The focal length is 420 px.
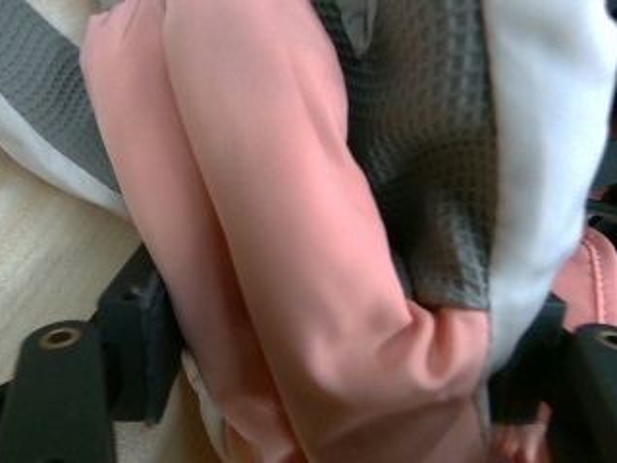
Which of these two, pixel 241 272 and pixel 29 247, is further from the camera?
pixel 29 247

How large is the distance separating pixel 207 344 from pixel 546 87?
6.3 centimetres

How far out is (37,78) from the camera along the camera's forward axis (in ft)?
0.246

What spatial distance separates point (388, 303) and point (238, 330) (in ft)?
0.086

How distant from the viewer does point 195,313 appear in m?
0.071

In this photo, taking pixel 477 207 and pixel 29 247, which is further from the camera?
pixel 29 247

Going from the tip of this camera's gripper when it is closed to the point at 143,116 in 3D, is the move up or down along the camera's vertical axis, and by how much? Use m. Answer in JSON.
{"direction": "up", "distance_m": 0.026}

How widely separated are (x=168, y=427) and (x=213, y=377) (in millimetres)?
22

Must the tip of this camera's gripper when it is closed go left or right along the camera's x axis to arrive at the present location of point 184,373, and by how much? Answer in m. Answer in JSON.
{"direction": "left", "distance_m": 0.027}

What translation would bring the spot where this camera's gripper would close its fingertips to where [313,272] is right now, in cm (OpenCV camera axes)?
(0.1, -0.2, -5.4)

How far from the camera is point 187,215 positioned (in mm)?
68

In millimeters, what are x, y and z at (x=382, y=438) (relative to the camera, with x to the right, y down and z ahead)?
(11, 32, 66)

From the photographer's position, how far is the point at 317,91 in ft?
0.188

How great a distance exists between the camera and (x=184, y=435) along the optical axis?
3.38 inches

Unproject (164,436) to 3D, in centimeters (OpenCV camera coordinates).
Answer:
(-3.0, 4.2, 8.3)

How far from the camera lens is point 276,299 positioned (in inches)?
2.44

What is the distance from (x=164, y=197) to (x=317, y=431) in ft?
0.147

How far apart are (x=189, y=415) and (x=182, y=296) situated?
3.3 cm

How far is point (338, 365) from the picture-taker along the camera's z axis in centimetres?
6.3

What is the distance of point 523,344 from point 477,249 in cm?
2.0

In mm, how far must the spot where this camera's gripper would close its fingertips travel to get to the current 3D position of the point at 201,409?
47

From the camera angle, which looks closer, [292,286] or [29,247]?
[292,286]

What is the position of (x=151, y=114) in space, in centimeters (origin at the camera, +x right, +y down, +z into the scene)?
(-2.5, -1.9, 6.5)

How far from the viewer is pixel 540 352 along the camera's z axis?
72 millimetres

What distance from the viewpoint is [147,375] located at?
0.219ft
